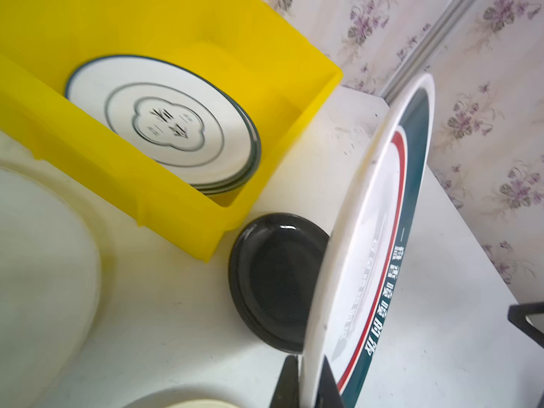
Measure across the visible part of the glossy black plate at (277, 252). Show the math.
True size ≈ 13.6 cm
Opposite edges: (258, 336), (287, 213)
Size in the image = √((287 − 258)² + (336 − 213)²) = 126 px
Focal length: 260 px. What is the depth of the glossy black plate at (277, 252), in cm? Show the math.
Distance from the camera = focal length × true size / size in the image = 260 × 13.6 / 126 = 28.1 cm
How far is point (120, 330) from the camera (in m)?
0.20
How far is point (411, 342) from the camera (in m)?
0.34
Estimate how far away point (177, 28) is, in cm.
36.4
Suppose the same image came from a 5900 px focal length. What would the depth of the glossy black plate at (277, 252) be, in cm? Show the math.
Distance from the camera = focal length × true size / size in the image = 5900 × 13.6 / 126 = 636.8 cm
